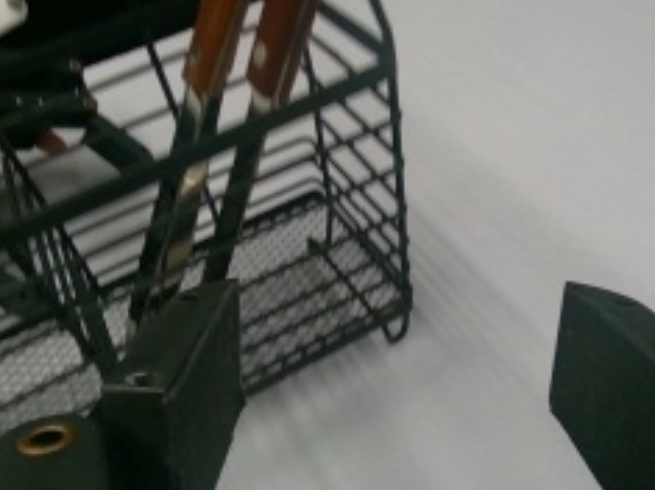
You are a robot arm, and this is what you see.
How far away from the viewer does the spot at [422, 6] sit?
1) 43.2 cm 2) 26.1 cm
1
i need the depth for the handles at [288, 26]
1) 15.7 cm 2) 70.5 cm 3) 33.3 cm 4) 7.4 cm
1
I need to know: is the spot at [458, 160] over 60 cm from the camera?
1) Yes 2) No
2
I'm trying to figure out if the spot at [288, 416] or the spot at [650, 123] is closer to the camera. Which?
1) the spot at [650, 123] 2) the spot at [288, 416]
2
